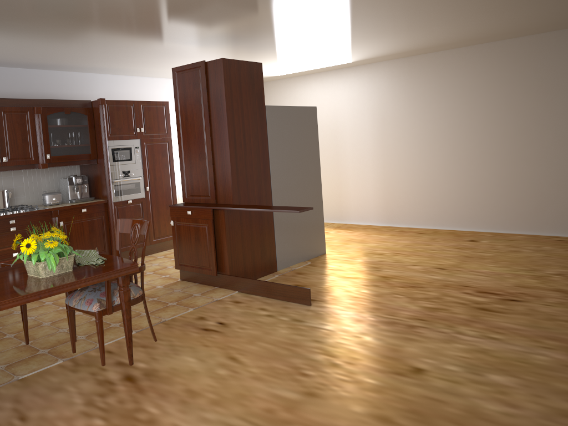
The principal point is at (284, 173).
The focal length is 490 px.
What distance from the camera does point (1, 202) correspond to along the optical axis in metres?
5.23

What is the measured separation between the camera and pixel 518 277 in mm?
4446

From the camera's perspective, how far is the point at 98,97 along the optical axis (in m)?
6.54

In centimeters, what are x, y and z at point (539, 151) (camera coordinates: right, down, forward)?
(314, -28, 602)

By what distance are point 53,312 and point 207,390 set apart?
2.25m

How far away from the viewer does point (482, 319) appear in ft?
11.5

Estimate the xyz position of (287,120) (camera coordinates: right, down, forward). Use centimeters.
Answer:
(4, -58, 536)

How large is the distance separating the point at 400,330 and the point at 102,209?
3.97 meters

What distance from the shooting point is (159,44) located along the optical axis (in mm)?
5026

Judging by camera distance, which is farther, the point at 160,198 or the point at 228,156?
the point at 160,198

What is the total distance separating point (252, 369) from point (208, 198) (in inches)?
86.1

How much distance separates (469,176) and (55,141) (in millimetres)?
5219

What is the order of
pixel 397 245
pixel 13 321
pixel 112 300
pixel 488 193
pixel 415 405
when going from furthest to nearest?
pixel 488 193 > pixel 397 245 > pixel 13 321 > pixel 112 300 > pixel 415 405

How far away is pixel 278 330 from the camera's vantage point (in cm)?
358

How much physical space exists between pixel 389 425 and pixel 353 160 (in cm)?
560

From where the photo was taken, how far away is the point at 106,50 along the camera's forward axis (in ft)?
16.8

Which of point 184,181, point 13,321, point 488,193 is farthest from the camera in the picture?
point 488,193

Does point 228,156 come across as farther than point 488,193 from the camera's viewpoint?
No

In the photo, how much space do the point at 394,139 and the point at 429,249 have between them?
6.69 feet

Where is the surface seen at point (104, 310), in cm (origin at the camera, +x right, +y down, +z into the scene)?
(-100, 76, 271)

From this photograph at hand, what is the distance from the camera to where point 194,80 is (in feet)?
15.9

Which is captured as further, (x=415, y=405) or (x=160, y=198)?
(x=160, y=198)

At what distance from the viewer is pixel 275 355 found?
3.16 metres
